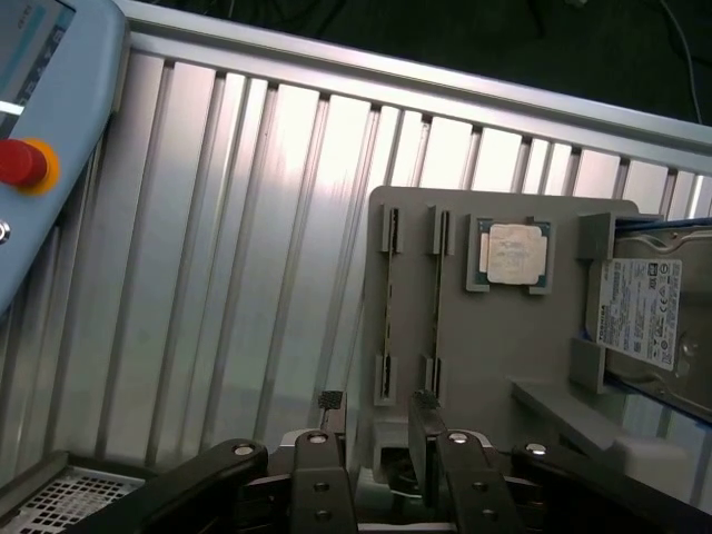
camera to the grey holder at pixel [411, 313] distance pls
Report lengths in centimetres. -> 33.1 cm
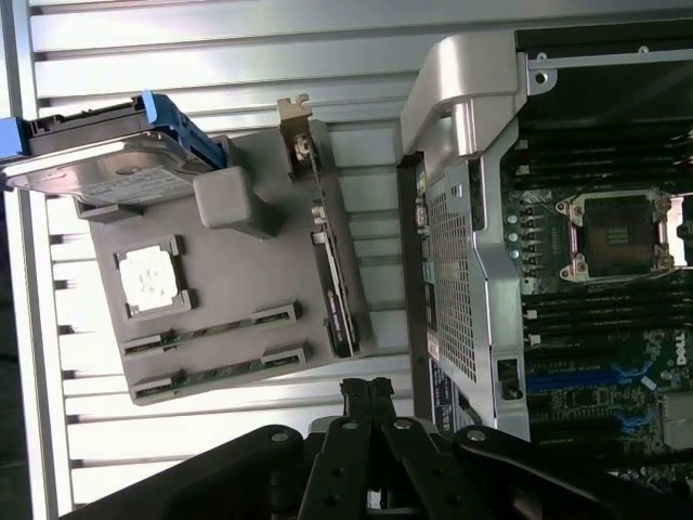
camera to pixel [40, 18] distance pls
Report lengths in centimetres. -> 36.7 cm
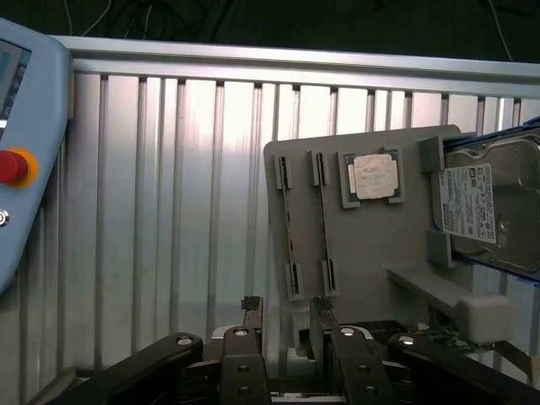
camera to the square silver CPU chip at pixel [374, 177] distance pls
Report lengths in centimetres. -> 33.1 cm
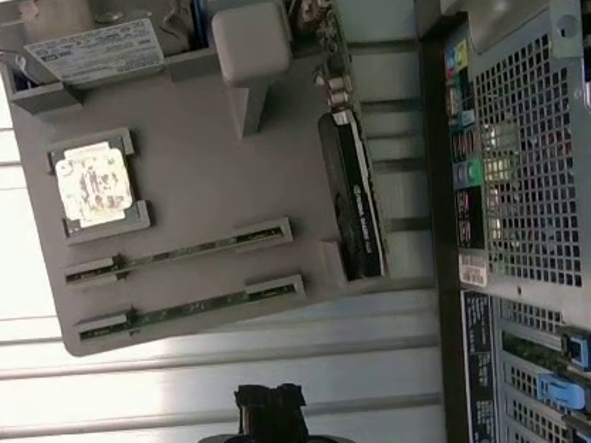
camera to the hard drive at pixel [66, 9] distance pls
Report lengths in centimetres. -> 23.3 cm
